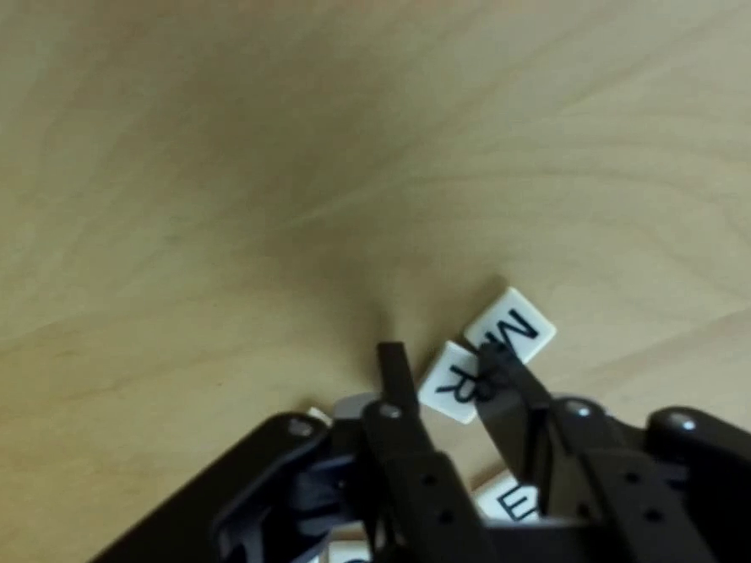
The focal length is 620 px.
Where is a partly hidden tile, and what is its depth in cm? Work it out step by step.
Pixel: (511, 326)
Endpoints: (486, 309), (534, 356)
Span in pixels = √((534 - 486)² + (356 - 309)²) = 67 px
True span ≈ 1.9 cm
Depth = focal length × true span / span in pixels = 620 × 1.9 / 67 = 17.6 cm
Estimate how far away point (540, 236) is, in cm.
16.7
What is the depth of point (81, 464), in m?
0.180
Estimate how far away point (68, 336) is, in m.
0.169
